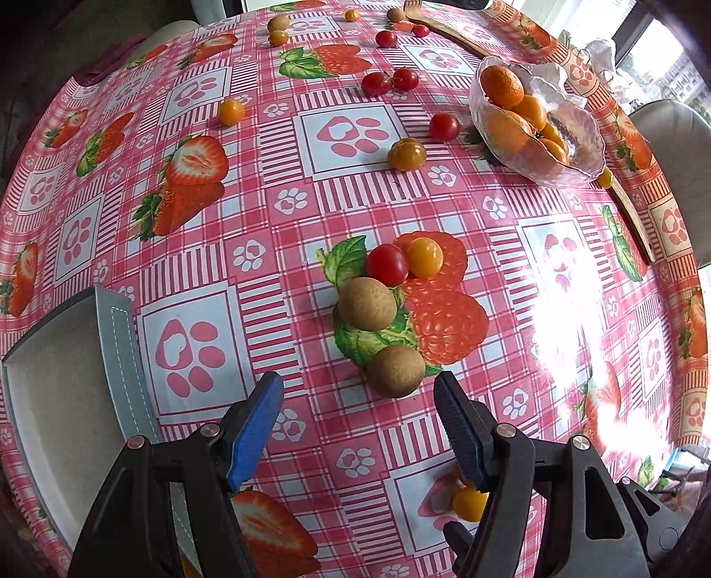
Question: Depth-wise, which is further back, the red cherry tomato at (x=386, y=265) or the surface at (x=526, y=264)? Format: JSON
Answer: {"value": "surface at (x=526, y=264)"}

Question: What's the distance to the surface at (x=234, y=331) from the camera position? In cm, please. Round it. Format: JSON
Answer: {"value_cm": 14}

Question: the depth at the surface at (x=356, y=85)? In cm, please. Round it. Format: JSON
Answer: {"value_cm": 18}

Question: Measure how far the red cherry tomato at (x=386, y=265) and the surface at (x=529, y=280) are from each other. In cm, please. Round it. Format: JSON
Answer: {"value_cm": 10}

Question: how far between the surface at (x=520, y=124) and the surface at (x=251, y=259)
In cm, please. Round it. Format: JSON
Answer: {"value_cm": 20}

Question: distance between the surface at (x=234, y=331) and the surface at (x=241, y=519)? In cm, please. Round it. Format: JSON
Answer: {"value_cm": 11}

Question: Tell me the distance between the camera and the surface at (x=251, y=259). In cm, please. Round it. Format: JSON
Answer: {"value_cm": 14}

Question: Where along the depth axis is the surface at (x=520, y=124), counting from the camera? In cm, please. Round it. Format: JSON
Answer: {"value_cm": 14}

